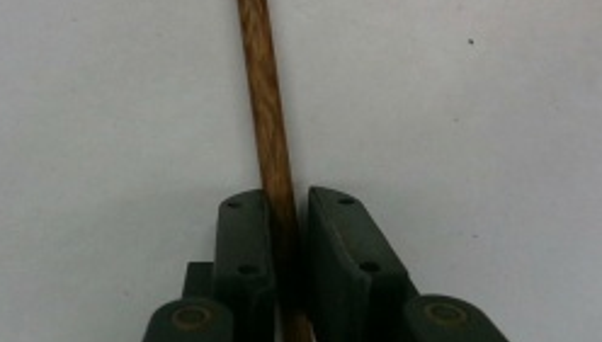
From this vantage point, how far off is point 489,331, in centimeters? ~6.7 cm
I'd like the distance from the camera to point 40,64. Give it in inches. ~4.0 in
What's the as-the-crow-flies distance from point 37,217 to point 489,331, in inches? ~3.4 in
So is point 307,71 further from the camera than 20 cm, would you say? No
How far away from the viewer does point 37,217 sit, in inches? ~4.0 in
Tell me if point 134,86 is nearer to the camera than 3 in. No
